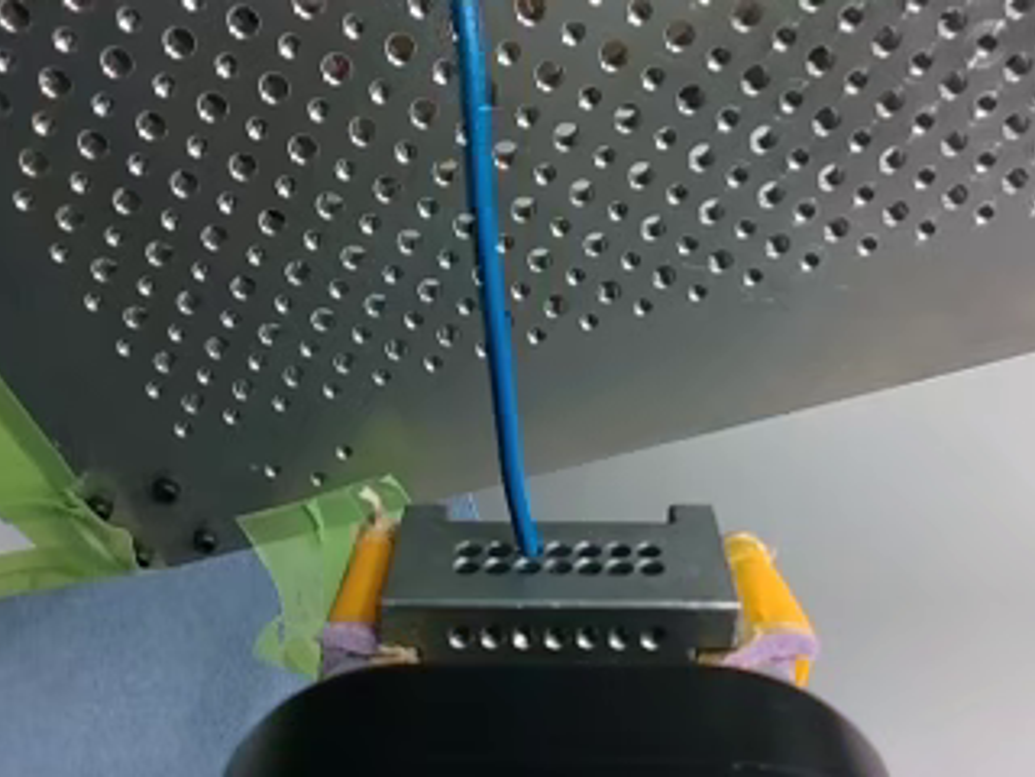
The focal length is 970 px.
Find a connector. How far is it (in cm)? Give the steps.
Location: (561, 616)
Edge pixels: (382, 587), (732, 583)
Apparent size = sqrt((732 - 382)^2 + (587 - 583)^2) = 350 px
Physical size ≈ 4.0 cm
Distance = focal length * physical size / apparent size = 970 * 4.0 / 350 = 11.1 cm
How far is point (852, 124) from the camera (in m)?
0.311
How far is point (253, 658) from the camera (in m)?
0.560
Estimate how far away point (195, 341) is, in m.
0.348
